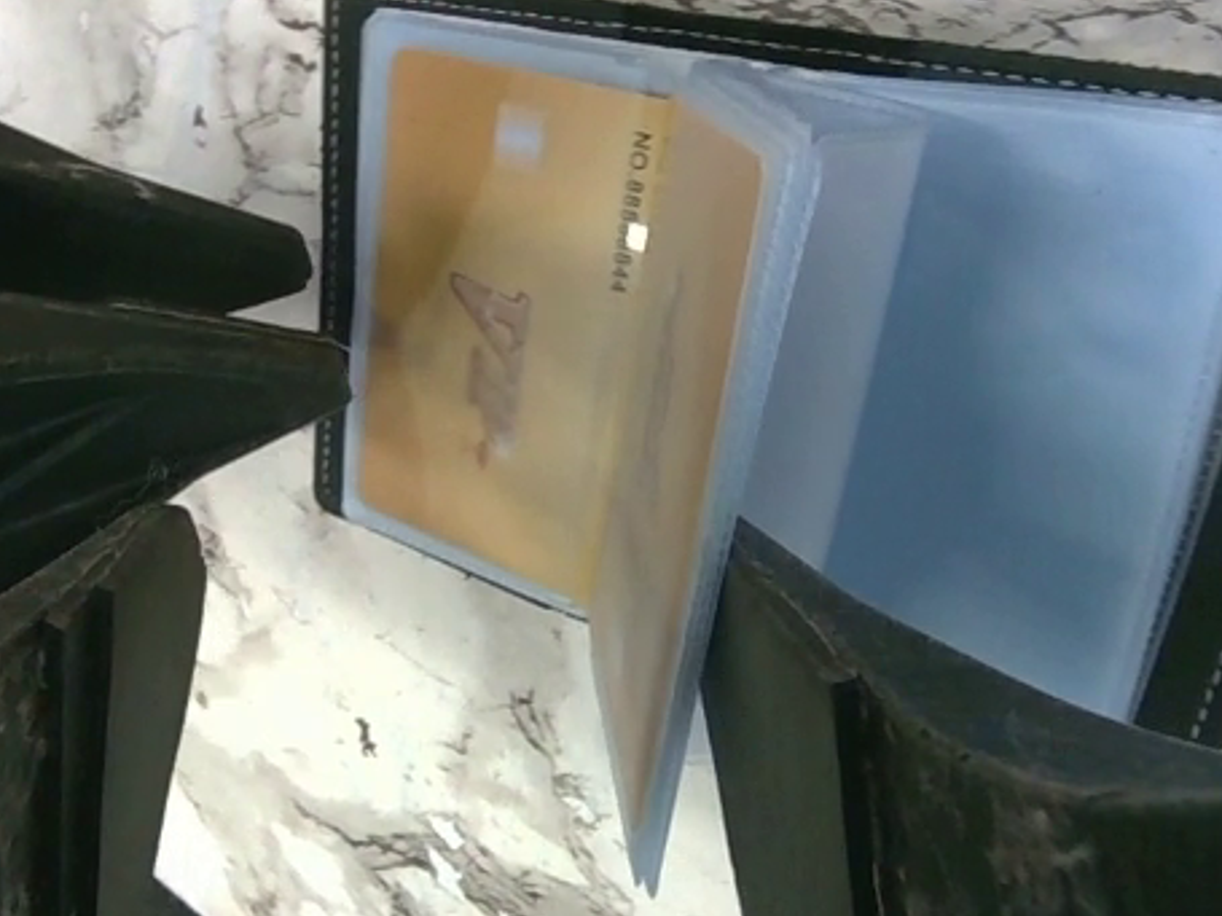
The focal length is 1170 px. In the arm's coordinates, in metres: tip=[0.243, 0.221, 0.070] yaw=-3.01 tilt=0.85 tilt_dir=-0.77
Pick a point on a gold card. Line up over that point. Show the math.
Gold card: at (525, 151)
Spot straight below the gripper: (615, 441)
Gap right in the picture ≈ -0.015 m
Gap up in the picture ≈ 0.045 m
Picture right, in the arm's axes = (cos(yaw), sin(yaw)) = (cos(-3.01), sin(-3.01)) = (-0.991, -0.131)
Picture up, in the arm's axes = (-sin(yaw), cos(yaw)) = (0.131, -0.991)
Move = gap right × picture right + gap up × picture up = -0.015 × (-0.991, -0.131) + 0.045 × (0.131, -0.991) = (0.021, -0.043) m
New position = tip + move = (0.243, 0.221) + (0.021, -0.043) = (0.264, 0.178) m
Length of the move = √(0.021² + (-0.043)²) = 0.048 m
Lined up before moving (within 0.02 m)? 0.048 ≥ 0.02, so no
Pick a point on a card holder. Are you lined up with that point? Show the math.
Card holder: at (1078, 200)
Spot straight below the gripper: (615, 441)
Gap right in the picture ≈ 0.063 m
Gap up in the picture ≈ 0.040 m
Picture right, in the arm's axes = (cos(yaw), sin(yaw)) = (cos(-3.01), sin(-3.01)) = (-0.991, -0.131)
Picture up, in the arm's axes = (-sin(yaw), cos(yaw)) = (0.131, -0.991)
Move = gap right × picture right + gap up × picture up = 0.063 × (-0.991, -0.131) + 0.040 × (0.131, -0.991) = (-0.057, -0.048) m
New position = tip + move = (0.243, 0.221) + (-0.057, -0.048) = (0.186, 0.173) m
Length of the move = √((-0.057)² + (-0.048)²) = 0.075 m
Lined up (within 0.02 m)? 0.075 ≥ 0.02, so no
